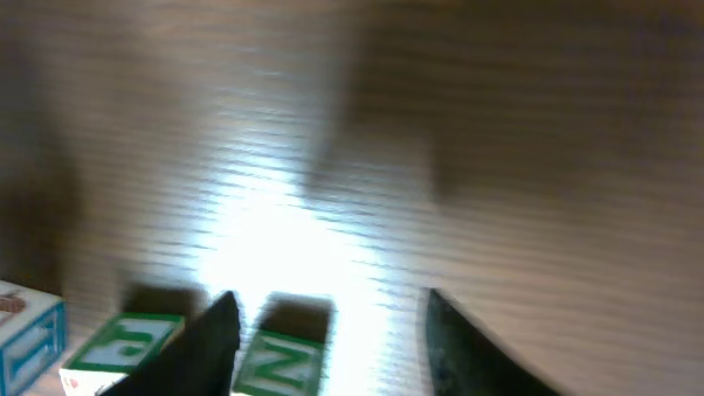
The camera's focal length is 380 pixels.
Of the green-printed cube located at x=281, y=366 and the blue-printed cube located at x=8, y=314, the one with less distance to the fingertips is the green-printed cube.
